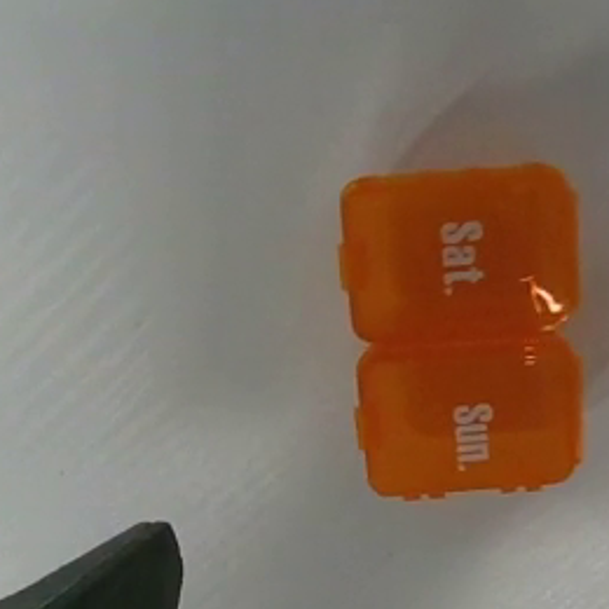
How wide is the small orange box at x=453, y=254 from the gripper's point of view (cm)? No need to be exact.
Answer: About 3cm.
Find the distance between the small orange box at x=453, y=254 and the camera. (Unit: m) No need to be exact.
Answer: About 0.16m.
